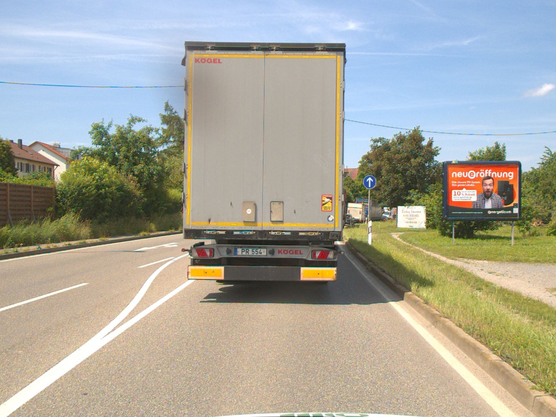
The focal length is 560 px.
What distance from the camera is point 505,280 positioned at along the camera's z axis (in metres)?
15.2

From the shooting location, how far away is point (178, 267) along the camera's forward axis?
559 inches

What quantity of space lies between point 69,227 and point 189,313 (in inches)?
603

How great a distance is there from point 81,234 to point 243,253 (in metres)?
16.0

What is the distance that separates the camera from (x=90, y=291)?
33.9 feet

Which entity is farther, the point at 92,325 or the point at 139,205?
the point at 139,205

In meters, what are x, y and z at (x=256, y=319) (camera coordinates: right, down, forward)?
(-0.29, 1.44, 7.66)

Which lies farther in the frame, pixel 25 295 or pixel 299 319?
pixel 25 295

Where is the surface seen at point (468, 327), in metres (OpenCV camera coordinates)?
(2.19, 1.30, 6.40)

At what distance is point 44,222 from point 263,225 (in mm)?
14651

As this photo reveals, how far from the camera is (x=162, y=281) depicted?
1151 cm

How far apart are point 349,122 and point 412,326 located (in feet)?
10.4

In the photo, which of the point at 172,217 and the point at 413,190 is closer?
the point at 172,217

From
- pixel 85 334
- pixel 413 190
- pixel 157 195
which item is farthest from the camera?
pixel 413 190

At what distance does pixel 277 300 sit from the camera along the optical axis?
9.07 meters

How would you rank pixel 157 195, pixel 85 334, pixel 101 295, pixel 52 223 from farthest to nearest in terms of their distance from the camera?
pixel 157 195 → pixel 52 223 → pixel 101 295 → pixel 85 334

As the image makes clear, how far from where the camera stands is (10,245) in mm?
18117

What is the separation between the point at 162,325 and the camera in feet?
24.0

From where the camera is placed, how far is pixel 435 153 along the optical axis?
51.1 meters

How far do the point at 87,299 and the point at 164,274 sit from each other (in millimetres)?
3646

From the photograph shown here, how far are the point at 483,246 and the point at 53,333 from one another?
75.6ft

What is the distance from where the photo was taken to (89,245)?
20463mm

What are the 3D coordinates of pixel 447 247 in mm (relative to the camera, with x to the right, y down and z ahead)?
(7923, 1762, 26046)
